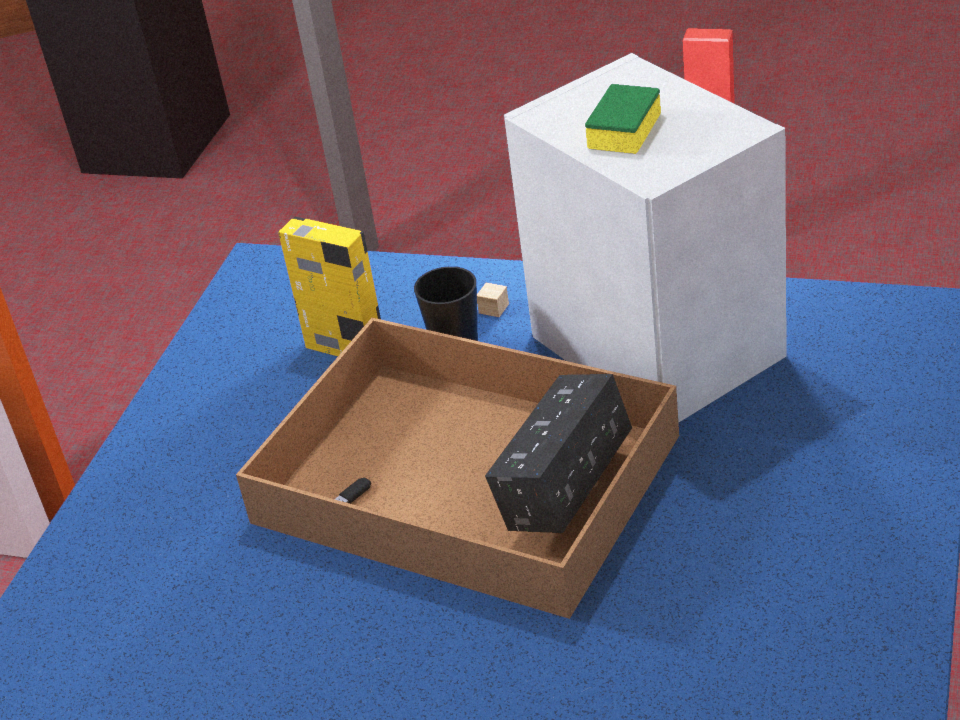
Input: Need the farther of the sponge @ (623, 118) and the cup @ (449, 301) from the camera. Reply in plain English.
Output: The cup is the farther one.
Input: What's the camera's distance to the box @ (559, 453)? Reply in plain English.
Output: Around 1.70 m.
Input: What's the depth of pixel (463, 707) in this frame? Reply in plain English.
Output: The camera is 1.59 m from pixel (463, 707).
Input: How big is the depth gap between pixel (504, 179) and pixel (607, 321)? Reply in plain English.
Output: Estimated 2.15 m.
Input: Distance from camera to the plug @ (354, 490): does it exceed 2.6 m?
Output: no
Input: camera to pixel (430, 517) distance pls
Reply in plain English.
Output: 1.80 m.
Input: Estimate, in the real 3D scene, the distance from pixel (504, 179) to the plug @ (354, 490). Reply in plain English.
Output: Around 2.26 m, point to point.
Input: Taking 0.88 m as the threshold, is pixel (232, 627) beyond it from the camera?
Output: yes
